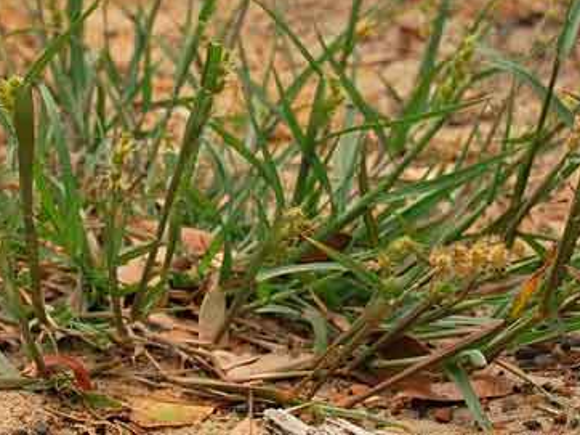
How far away does the fallen leaf at (454, 392) sit from the point where this was shot? -> ~0.881 m
Looking at this photo, what's the depth of the small stick at (426, 363)? -> ~0.836 m
Camera distance of the point at (45, 329)? -> ~0.866 m
What's the depth of the point at (260, 337) in this frame? -> ~0.918 m
